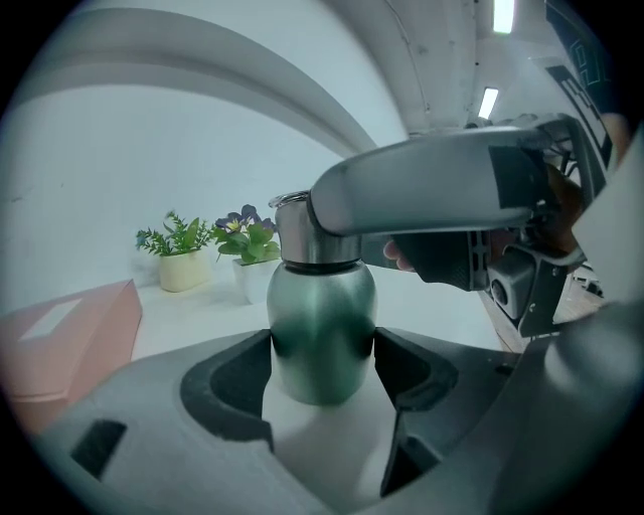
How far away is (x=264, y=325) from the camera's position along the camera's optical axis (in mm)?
178

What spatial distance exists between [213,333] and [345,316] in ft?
0.595

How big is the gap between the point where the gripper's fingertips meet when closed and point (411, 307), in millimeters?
168

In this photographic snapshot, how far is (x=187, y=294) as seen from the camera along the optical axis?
9.63 inches

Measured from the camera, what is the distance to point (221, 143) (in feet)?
1.162

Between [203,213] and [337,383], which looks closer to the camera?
[337,383]

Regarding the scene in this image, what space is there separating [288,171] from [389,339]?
26.26 inches

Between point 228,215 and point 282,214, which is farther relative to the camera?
point 228,215

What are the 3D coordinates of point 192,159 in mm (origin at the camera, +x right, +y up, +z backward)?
(-360, 271, -303)

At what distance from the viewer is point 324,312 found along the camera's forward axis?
0.065 metres

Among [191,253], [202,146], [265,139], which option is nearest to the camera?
[191,253]

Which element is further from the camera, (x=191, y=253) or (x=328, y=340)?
(x=191, y=253)

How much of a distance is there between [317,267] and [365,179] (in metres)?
0.042

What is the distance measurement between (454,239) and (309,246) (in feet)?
0.335

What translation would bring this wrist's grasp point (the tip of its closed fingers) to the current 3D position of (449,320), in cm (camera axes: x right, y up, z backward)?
(16.9, -3.6, -5.7)

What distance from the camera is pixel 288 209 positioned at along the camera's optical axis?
6.6 centimetres

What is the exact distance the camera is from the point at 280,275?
7.5cm

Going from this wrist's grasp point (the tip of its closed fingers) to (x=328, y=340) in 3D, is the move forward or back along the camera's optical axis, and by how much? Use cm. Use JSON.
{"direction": "back", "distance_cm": 4.5}

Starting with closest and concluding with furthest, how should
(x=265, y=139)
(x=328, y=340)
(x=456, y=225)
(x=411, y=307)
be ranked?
(x=456, y=225) < (x=328, y=340) < (x=411, y=307) < (x=265, y=139)

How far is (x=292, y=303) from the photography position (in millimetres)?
68

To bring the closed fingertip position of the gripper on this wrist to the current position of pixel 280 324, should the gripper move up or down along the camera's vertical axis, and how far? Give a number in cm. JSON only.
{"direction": "up", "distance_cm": 1.9}

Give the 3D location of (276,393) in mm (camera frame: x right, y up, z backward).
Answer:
(-36, -107, -91)

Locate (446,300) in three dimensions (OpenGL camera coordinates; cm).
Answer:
(21.6, -7.7, -21.7)

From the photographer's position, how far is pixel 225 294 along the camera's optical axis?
0.259 metres

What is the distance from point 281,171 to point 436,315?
651 millimetres

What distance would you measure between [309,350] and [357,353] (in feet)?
0.087

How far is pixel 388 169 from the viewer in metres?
0.035
